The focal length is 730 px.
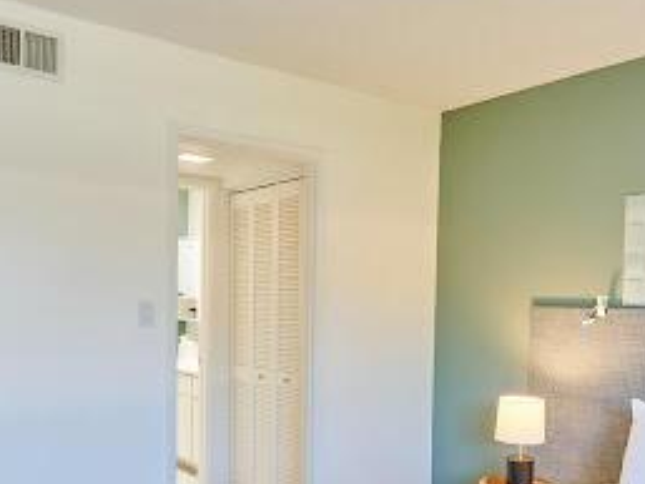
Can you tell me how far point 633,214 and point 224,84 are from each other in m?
1.98

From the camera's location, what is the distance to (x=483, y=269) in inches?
156

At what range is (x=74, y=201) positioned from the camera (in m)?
3.21

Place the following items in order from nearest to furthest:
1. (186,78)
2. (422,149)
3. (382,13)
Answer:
(382,13)
(186,78)
(422,149)

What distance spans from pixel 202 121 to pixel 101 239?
705mm

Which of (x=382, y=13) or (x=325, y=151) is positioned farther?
(x=325, y=151)

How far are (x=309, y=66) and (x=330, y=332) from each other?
4.38ft

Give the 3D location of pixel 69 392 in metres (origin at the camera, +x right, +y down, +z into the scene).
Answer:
(-1.02, 0.64, 3.16)

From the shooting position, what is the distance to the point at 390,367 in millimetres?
4064

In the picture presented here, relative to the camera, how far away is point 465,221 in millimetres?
4105

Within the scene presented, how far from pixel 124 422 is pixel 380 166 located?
6.14 feet

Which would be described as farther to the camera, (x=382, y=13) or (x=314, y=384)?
(x=314, y=384)

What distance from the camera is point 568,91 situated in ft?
11.7

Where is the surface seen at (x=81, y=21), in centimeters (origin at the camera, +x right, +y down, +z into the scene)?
(-94, -88, 326)

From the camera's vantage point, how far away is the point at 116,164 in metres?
3.31

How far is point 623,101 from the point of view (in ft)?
10.8

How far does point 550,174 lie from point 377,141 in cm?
99

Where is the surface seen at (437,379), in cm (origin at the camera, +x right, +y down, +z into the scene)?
(70, 82, 420)

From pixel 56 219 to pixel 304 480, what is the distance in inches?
69.8

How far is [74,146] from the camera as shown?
3.22 metres

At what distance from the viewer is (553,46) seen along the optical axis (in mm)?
3136

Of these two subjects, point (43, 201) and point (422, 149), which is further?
point (422, 149)

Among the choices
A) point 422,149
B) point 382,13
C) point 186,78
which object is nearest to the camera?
point 382,13
